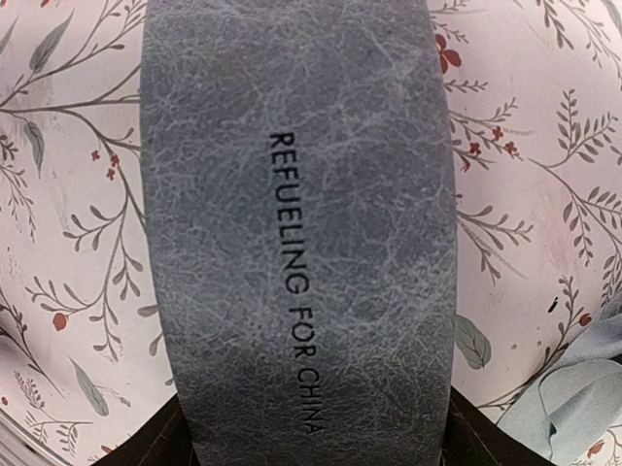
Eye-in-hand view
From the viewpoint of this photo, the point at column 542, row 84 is 8.7 centimetres away.
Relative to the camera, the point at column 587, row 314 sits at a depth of 9.4 centimetres.
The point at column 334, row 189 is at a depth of 6.1 centimetres.
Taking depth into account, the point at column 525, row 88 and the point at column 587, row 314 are 8.6 centimetres apart.
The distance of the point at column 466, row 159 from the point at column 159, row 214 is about 8.5 centimetres.
